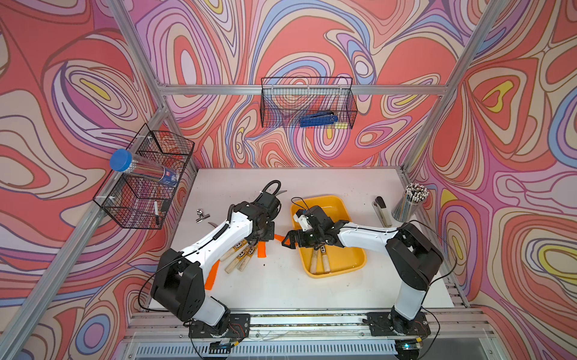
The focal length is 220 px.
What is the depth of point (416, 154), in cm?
117.0
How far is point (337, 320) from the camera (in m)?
0.777
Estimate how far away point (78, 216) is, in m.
0.591
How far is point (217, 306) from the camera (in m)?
0.611
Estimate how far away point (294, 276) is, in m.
0.863
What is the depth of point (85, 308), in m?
0.596
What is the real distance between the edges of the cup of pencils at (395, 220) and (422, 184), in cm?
20.2
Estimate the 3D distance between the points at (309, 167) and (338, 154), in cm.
17.8
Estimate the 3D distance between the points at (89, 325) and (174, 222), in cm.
49.6
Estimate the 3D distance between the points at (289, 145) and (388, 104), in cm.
50.4
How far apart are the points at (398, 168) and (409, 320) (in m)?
0.857
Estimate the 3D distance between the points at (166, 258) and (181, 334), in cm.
46.2
